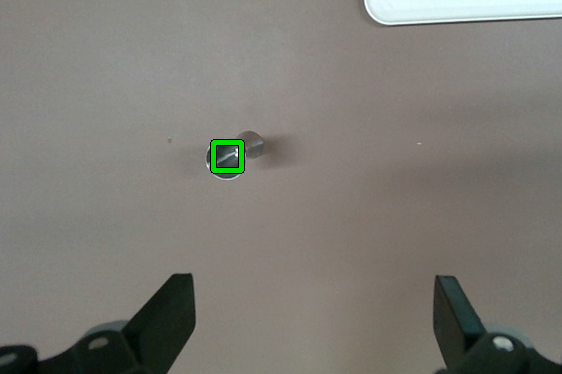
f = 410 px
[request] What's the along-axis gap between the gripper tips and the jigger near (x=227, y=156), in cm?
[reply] 31.6 cm.
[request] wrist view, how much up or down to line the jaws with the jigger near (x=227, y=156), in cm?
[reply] Move 2.2 cm up.
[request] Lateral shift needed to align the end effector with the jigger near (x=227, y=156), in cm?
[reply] From here, 12.2 cm to the left.
